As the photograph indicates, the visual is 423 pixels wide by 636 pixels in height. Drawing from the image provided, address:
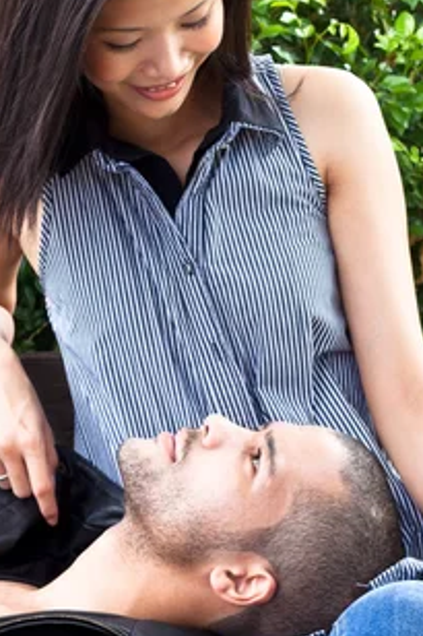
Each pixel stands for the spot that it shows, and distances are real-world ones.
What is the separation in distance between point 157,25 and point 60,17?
0.15 m

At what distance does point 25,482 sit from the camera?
3.01 m

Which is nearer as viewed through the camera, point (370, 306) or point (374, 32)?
point (370, 306)

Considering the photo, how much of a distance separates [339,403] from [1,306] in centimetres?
64

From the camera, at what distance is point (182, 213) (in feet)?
9.85

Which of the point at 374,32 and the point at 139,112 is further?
the point at 374,32

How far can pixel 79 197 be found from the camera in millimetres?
3035

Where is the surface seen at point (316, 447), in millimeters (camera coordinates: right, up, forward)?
(158, -194, 2773)

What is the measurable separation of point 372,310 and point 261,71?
45cm

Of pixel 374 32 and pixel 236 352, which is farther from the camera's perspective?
pixel 374 32

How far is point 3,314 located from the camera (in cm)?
318

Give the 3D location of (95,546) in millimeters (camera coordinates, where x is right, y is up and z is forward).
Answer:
(-178, -351, 2829)

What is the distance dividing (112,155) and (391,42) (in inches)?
26.1

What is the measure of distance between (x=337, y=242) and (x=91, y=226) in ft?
1.33

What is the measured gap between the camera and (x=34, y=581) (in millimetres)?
2985

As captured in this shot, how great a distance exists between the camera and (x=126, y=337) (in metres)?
2.98

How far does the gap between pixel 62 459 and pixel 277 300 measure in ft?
1.52

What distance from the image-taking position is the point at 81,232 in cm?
302

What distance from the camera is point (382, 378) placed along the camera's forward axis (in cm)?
295

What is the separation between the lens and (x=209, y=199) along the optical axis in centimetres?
300

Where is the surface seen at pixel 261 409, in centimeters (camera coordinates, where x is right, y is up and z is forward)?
(8, -15, 295)
